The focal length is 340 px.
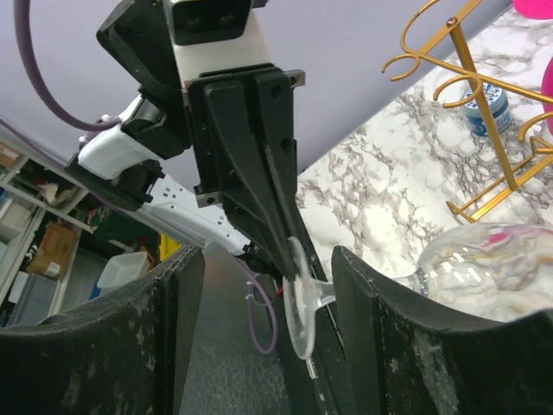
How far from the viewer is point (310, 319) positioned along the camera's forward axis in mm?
184

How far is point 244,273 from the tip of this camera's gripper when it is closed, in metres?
0.688

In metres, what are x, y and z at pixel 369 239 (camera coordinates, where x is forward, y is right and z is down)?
(0.649, 0.173, 0.056)

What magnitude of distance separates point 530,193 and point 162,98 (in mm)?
532

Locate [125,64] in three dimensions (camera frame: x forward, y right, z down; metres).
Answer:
(0.263, -0.120, -0.114)

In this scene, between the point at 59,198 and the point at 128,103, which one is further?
the point at 59,198

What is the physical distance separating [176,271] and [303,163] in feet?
2.733

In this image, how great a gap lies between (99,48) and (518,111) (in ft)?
2.529

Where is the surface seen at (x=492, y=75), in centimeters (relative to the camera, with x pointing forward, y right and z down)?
(66.2, 42.4, -26.6)

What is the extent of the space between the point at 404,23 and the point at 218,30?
71.8 centimetres

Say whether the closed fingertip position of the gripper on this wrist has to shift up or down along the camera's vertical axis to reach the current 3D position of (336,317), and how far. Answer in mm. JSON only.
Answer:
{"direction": "down", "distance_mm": 174}

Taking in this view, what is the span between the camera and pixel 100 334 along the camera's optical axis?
0.210ft

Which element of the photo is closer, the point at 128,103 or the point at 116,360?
the point at 116,360

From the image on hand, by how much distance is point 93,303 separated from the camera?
0.085 metres

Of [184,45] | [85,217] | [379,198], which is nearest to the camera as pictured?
[184,45]

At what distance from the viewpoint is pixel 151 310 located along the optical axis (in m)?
0.089

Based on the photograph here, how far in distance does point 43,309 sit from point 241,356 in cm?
190.6

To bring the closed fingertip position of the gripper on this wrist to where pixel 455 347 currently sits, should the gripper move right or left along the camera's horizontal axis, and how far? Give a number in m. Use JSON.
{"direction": "right", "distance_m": 0.030}

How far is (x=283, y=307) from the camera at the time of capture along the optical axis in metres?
0.689

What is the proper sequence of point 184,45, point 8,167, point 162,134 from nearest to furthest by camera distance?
point 184,45 → point 162,134 → point 8,167

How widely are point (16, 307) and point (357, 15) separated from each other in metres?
2.251

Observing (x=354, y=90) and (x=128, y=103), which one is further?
(x=354, y=90)

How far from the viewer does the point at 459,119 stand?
659 millimetres

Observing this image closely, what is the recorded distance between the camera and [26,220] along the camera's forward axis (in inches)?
90.38

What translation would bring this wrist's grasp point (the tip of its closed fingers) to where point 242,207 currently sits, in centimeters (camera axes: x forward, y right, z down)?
(7.6, -1.9, -2.1)

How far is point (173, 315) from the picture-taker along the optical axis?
0.345ft

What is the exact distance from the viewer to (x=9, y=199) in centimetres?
225.7
